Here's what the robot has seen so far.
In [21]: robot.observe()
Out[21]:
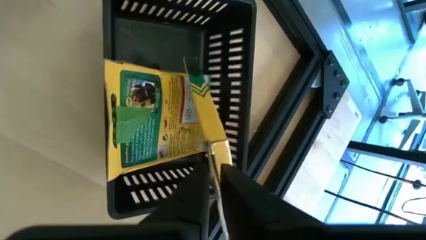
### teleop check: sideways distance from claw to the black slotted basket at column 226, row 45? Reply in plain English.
For the black slotted basket at column 226, row 45: 0.016m to the right.

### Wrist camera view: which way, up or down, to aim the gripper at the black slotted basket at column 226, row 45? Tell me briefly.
Up, toward the black slotted basket at column 226, row 45.

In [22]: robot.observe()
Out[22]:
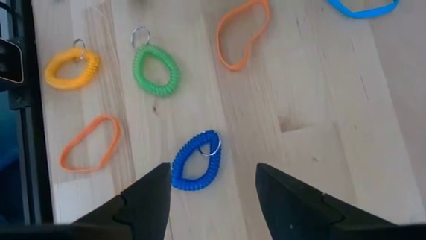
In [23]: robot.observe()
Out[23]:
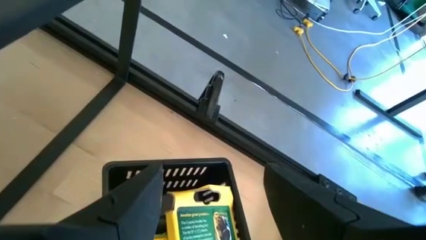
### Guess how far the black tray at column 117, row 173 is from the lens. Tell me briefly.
0.189m, roughly.

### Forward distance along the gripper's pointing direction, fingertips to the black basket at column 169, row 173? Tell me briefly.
Roughly 0.093m.

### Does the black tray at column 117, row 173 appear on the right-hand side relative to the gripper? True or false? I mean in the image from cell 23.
false

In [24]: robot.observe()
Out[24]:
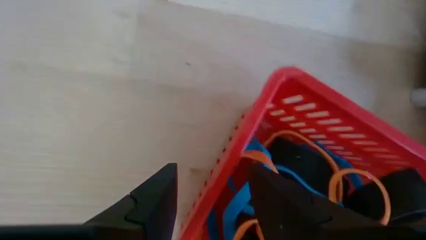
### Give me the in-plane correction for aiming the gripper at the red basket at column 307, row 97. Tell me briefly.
0.036m to the right and 0.035m up, roughly.

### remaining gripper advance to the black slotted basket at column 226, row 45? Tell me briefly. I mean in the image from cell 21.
0.124m from the fingertips.

